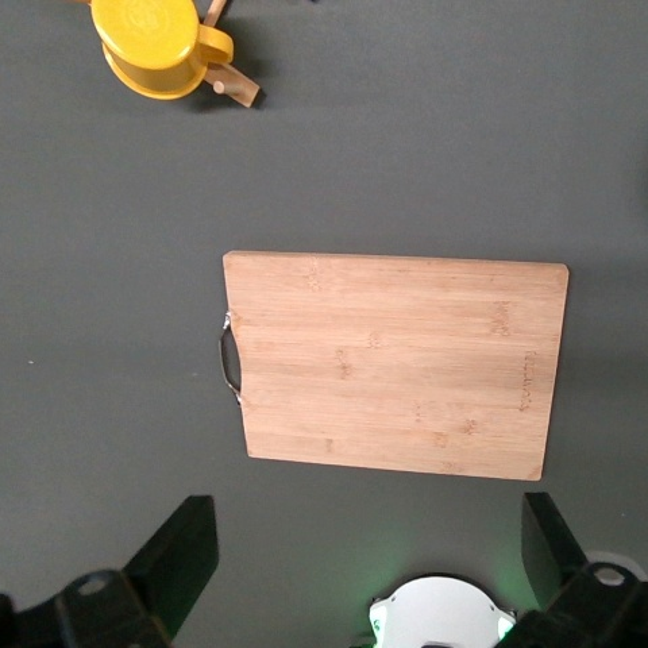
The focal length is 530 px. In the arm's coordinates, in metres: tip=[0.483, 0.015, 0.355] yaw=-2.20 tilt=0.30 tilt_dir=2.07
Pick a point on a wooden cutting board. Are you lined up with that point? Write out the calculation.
Wooden cutting board: pixel (392, 363)
Spot straight below the gripper: (440, 265)
Error right in the image ≈ -0.048 m
Error up in the image ≈ -0.103 m
Image right, in the arm's axes = (cos(yaw), sin(yaw)) = (cos(-2.20), sin(-2.20)) = (-0.589, -0.808)
Image up, in the arm's axes = (-sin(yaw), cos(yaw)) = (0.808, -0.589)
Move = error right × image right + error up × image up = -0.048 × (-0.589, -0.808) + (-0.103) × (0.808, -0.589) = (-0.055, 0.099) m
Target = tip + move = (0.483, 0.015) + (-0.055, 0.099) = (0.428, 0.114) m
Distance to move = √((-0.055)² + 0.099²) = 0.113 m
Lined up (within 0.02 m)? 0.113 ≥ 0.02, so no
